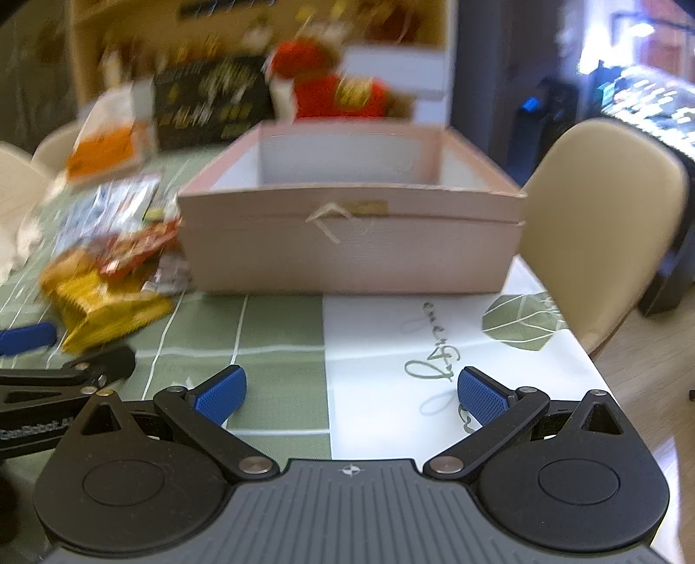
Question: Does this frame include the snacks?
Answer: yes

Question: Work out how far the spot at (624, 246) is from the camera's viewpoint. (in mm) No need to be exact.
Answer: 431mm

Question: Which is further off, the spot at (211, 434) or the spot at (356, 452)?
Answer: the spot at (356, 452)

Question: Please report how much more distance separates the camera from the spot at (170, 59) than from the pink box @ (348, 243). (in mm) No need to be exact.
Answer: 868mm

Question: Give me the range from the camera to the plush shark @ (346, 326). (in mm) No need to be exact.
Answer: I don't see any plush shark in this image.

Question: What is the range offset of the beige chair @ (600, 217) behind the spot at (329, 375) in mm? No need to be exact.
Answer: 345mm

